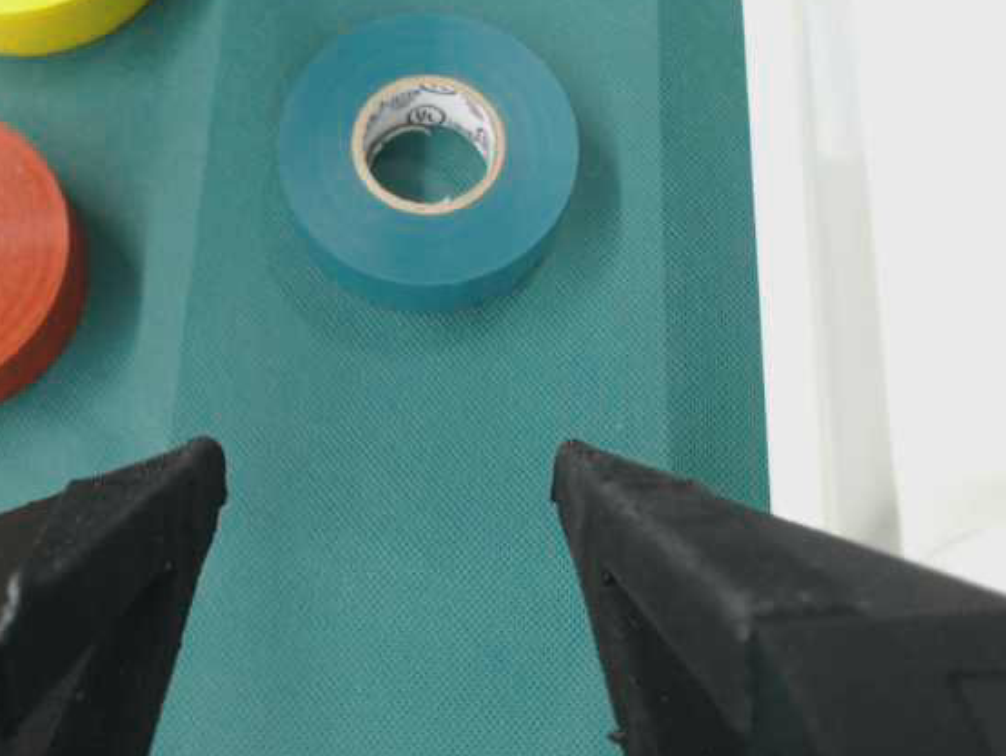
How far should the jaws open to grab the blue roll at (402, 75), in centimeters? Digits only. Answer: 7.0
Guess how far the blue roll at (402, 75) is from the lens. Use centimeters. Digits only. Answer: 28.7
